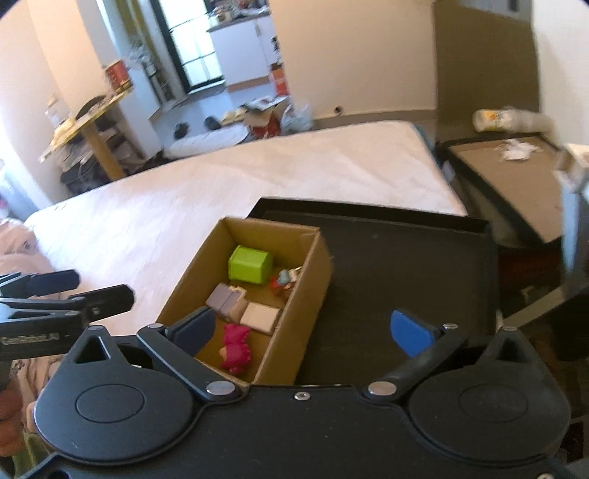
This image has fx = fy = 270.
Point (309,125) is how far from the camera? about 148.2 cm
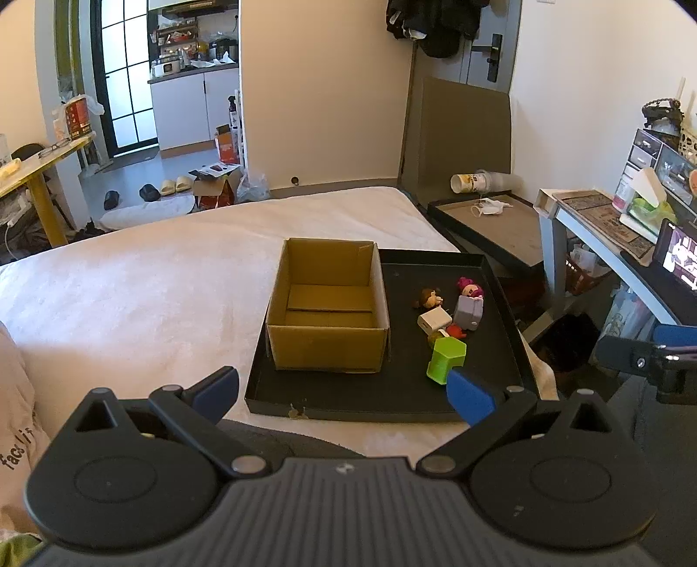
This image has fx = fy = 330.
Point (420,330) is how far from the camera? about 52.2 cm
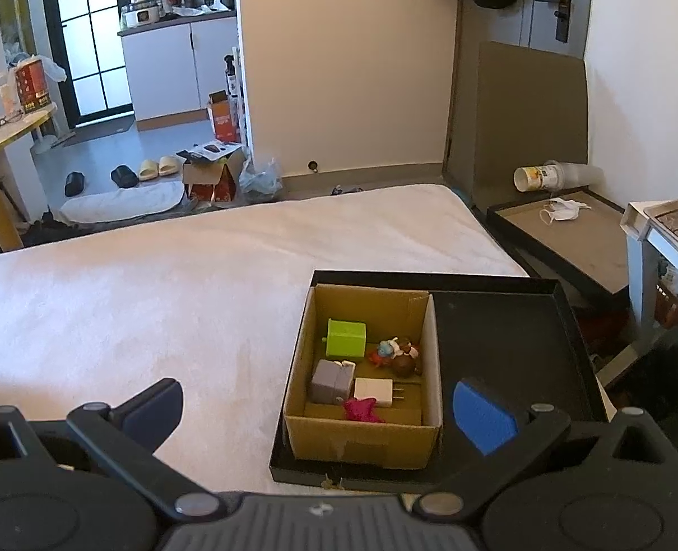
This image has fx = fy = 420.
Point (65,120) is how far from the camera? about 275.7 cm
